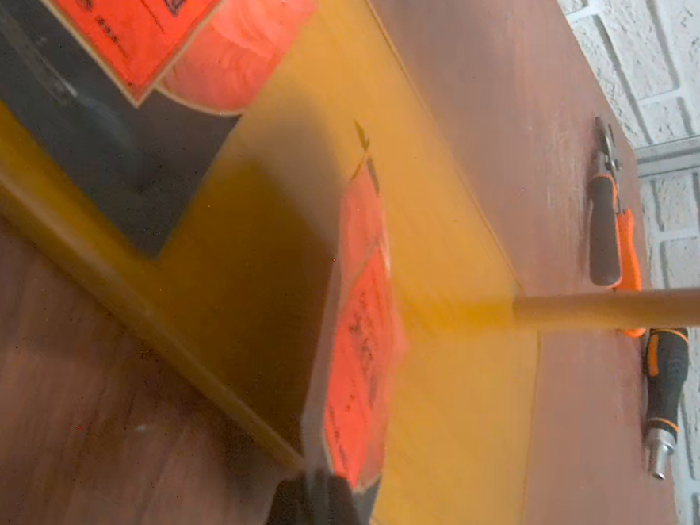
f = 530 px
Looking through the camera, the point at (470, 108) is about 27.5 centimeters away.
In this photo, of the point at (415, 515) and the held bag at (356, 355), the one closer to the camera is the held bag at (356, 355).
The point at (522, 449) and the point at (660, 417) differ in depth, and the closer of them is the point at (522, 449).
Relative to the camera, the point at (258, 419) sits at a depth of 13.0 centimeters.
Checking the point at (79, 465) against the point at (510, 1), the farther from the camera turns out to be the point at (510, 1).
